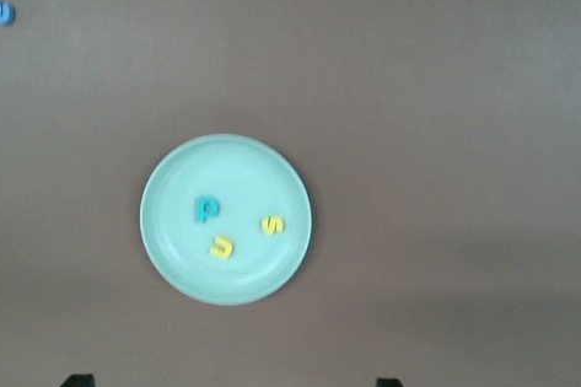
How wide is the green plate seen at (x=225, y=186) from the gripper's point of view? About 19.8 centimeters
What's the depth to the green plate seen at (x=225, y=186)? About 56.0 centimeters
